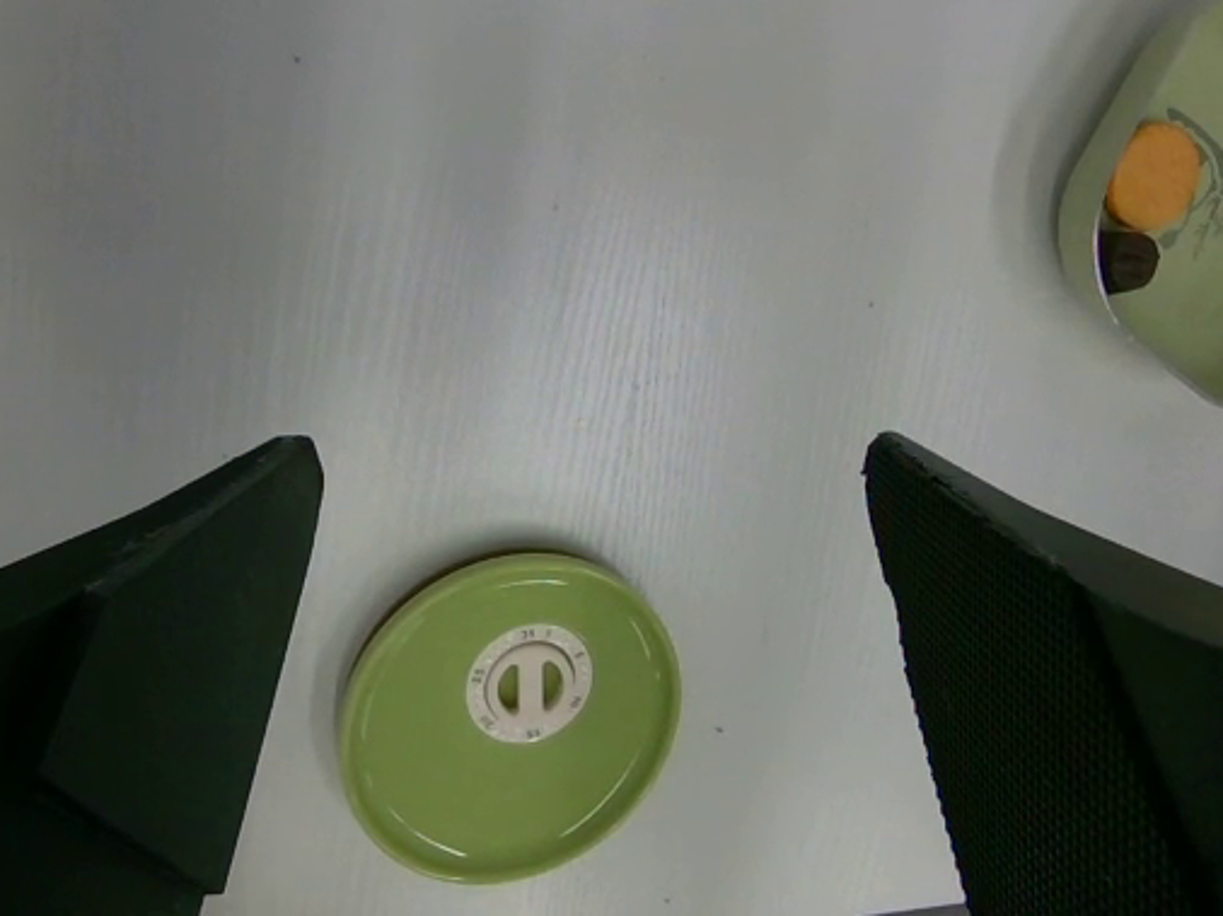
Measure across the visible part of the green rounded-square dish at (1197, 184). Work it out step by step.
True span ≈ 14.7 cm
Opposite edges: (1197, 6), (1197, 392)
Span in the image = 392 - 6 = 386 px
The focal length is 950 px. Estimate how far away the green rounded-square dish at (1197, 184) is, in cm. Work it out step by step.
Distance = focal length × true span / span in the image = 950 × 14.7 / 386 = 36.2 cm
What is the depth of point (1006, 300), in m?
0.358
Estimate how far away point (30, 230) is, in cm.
24.9
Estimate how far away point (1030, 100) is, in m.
0.344
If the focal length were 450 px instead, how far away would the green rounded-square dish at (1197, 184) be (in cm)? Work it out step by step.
Distance = focal length × true span / span in the image = 450 × 14.7 / 386 = 17.1 cm
